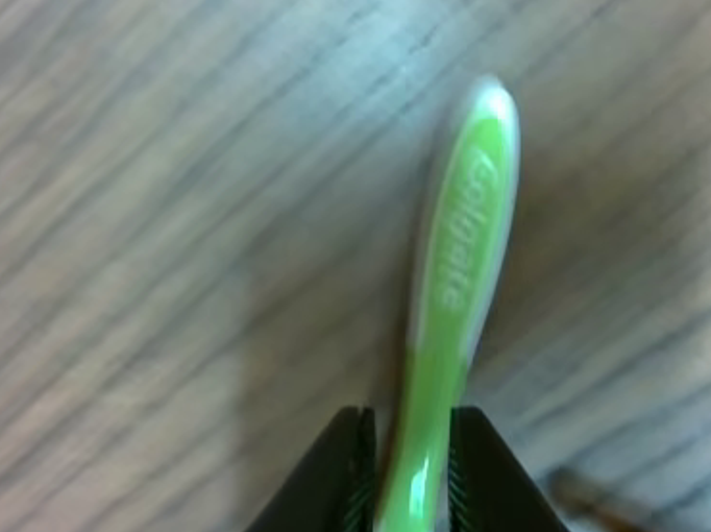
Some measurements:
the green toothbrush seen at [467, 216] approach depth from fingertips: 0.03 m
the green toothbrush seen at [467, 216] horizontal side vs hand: right
